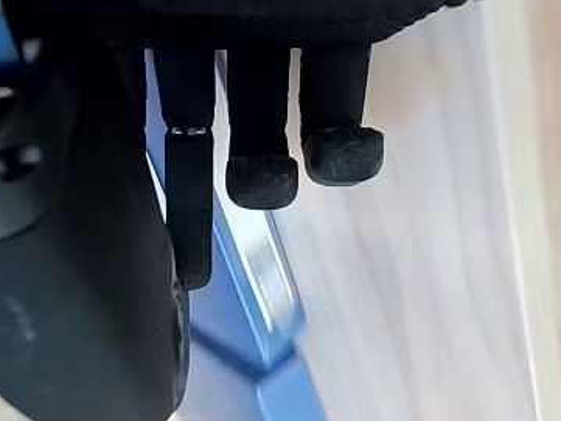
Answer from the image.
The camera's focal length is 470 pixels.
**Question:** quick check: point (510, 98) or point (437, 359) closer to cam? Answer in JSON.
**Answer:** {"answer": "point (510, 98)"}

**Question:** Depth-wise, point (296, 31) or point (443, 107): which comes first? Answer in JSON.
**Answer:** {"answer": "point (296, 31)"}

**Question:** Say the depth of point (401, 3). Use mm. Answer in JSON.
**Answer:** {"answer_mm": 62}

